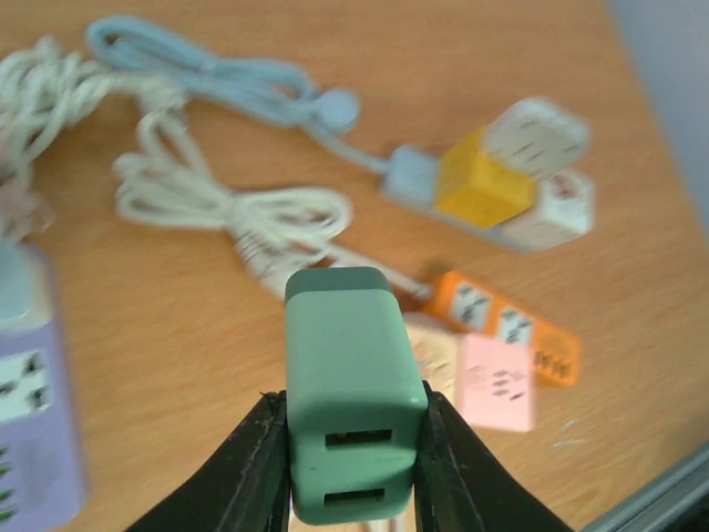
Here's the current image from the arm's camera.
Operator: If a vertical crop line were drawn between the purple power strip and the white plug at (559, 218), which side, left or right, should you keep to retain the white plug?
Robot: right
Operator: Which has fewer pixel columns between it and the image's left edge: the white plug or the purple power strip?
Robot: the purple power strip
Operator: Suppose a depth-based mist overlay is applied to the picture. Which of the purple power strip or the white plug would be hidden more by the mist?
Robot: the white plug
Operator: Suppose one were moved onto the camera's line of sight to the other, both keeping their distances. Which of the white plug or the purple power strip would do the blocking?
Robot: the purple power strip
